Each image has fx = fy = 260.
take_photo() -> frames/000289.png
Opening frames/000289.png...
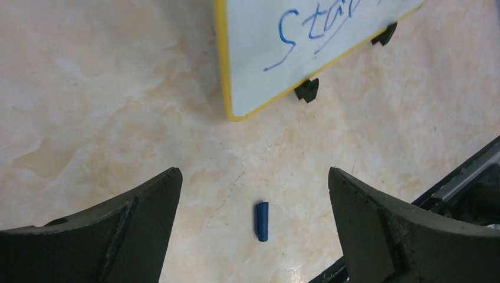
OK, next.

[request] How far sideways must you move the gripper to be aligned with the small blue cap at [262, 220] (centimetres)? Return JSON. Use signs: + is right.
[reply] {"right_cm": 0.9}
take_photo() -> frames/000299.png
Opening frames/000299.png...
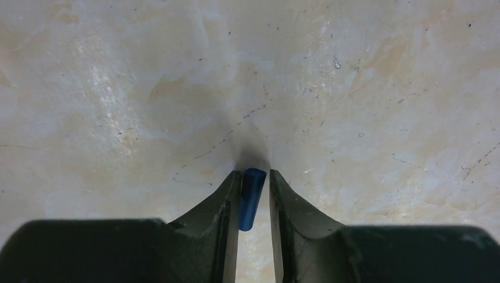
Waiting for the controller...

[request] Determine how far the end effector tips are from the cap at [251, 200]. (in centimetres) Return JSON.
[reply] {"value_cm": 1.6}
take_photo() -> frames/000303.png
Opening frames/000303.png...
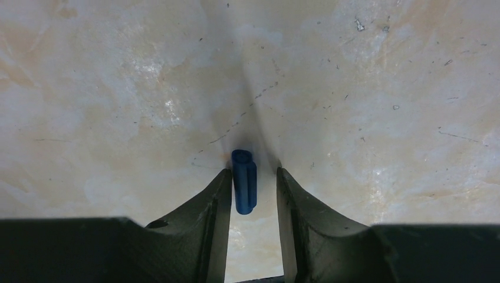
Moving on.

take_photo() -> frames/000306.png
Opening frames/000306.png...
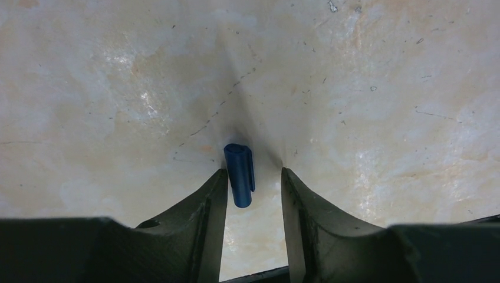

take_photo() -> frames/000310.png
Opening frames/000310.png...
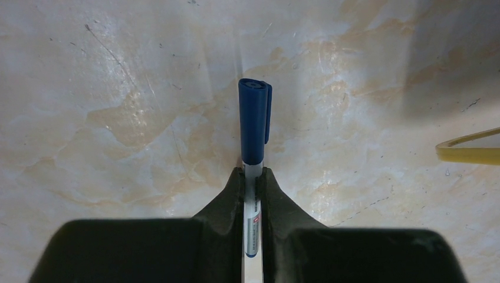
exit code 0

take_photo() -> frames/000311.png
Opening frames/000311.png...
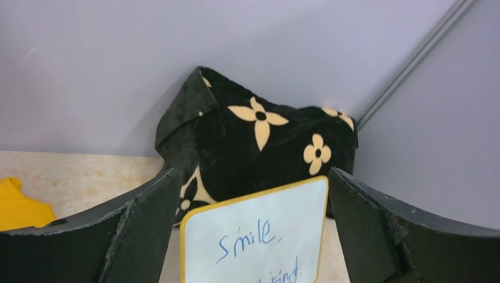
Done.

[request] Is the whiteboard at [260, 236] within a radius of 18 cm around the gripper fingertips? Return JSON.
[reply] {"value": false}
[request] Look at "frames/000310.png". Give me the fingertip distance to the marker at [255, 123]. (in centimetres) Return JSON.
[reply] {"value_cm": 5.1}
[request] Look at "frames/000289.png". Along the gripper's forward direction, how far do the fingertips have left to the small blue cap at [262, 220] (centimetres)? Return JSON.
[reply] {"value_cm": 3.0}
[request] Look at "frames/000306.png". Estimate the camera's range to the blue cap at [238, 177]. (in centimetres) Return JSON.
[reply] {"value_cm": 14.4}
